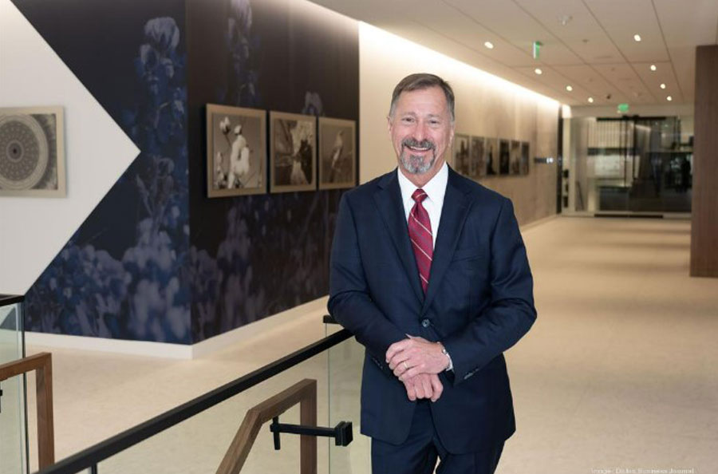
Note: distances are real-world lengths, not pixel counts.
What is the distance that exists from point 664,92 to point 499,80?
6687mm

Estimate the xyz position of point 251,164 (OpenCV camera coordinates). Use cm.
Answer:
(-119, -80, 984)

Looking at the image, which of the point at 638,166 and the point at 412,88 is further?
the point at 638,166

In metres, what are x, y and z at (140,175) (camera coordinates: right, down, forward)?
(-2.20, -0.62, 8.97)

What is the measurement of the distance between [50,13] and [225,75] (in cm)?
196

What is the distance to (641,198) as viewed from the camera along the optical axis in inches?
1278

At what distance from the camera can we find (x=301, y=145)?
36.2 ft

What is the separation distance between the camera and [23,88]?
31.4 feet

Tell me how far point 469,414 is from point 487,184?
60.7 ft

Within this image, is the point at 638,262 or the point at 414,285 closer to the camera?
the point at 414,285

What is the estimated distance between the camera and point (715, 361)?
8.80 m

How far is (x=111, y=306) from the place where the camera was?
9.23 m

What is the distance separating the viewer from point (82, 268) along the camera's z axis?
9.37m

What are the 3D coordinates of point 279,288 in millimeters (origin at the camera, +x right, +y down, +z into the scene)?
(-957, 620, 10727)

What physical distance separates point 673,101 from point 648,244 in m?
10.4

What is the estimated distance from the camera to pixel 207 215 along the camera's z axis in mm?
9094

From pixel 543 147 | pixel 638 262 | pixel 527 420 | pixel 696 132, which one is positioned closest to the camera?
pixel 527 420

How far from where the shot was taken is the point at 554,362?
879cm

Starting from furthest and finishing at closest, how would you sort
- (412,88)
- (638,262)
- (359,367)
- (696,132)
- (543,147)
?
1. (543,147)
2. (638,262)
3. (696,132)
4. (359,367)
5. (412,88)

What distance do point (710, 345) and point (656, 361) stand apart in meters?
1.15

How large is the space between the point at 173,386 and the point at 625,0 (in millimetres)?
7219

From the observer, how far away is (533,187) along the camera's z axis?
27203 millimetres

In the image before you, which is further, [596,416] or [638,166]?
[638,166]
